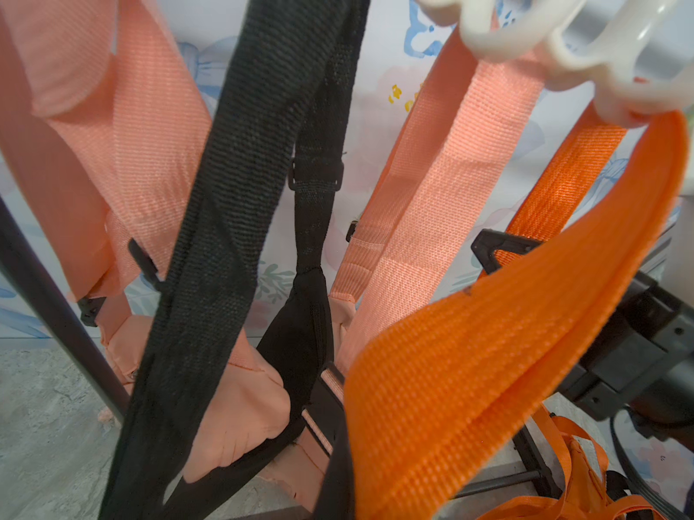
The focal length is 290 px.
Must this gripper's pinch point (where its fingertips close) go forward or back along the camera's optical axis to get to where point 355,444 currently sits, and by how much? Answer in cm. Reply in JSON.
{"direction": "back", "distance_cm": 2.5}

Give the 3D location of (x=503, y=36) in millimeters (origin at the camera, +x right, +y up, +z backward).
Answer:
(50, 67, -92)

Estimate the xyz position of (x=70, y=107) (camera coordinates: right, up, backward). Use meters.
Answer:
(-0.091, 0.047, -0.100)

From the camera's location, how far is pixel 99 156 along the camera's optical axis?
0.109 m

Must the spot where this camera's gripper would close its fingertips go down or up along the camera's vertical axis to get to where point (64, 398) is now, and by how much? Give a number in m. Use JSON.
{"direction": "down", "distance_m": 0.114}

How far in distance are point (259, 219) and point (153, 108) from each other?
0.193 ft

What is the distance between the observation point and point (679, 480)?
495mm

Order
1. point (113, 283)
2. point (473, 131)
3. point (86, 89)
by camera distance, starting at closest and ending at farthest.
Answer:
point (86, 89) → point (473, 131) → point (113, 283)

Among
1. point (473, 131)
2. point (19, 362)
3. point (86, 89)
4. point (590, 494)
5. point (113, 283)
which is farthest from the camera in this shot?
point (590, 494)

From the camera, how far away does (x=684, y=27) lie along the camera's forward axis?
297mm

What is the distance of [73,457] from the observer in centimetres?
34.8

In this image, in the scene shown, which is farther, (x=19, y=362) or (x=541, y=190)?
(x=19, y=362)

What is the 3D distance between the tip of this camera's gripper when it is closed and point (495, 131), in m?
0.121

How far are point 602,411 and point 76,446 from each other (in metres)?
0.517

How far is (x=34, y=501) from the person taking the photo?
0.317m

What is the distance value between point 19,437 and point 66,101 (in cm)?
45.1

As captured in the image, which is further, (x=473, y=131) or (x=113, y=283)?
(x=113, y=283)

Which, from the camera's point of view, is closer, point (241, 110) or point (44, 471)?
point (241, 110)

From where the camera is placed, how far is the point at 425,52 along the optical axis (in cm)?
27.9

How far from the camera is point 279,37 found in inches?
2.54

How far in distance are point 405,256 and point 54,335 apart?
0.210 m

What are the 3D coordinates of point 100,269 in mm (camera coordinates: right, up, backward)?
(-153, -6, -188)

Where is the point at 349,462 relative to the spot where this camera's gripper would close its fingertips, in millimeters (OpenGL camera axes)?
(-3, 6, 25)

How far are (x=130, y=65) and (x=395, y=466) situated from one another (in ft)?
0.437

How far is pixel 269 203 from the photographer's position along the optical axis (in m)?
0.084

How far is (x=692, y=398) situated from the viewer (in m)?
0.131

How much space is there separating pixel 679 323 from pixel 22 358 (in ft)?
2.126
